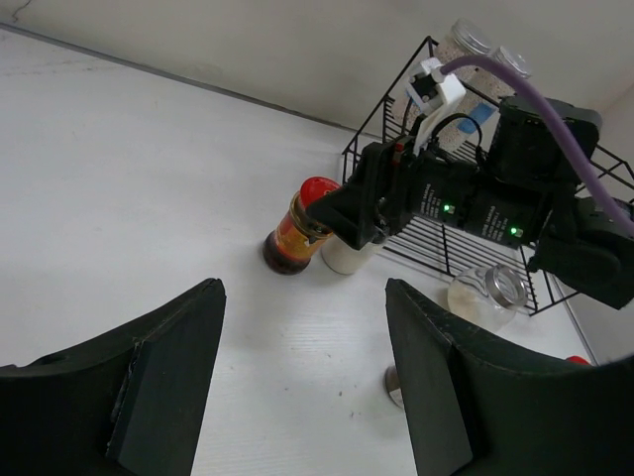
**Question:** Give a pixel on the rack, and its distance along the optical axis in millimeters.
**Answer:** (446,247), 700 millimetres

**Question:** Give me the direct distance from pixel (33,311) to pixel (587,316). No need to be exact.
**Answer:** 954 millimetres

